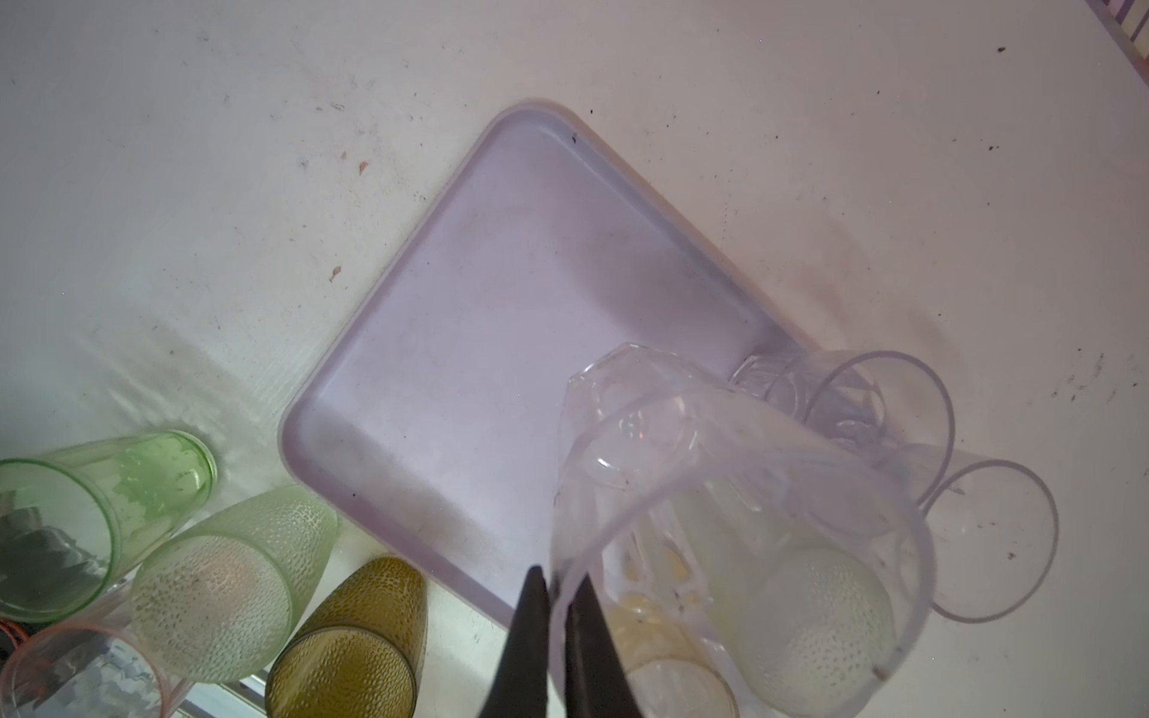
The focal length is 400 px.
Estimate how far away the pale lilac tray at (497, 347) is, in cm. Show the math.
Physical span ≈ 28.3 cm
Edge pixels: (370, 533), (675, 210)
Span in the image = √((675 − 370)² + (533 − 210)²) = 444 px
Depth = focal length × physical span / span in the image = 400 × 28.3 / 444 = 25.5 cm
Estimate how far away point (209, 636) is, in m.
0.193
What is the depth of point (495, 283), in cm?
25.9
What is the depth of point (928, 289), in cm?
28.9
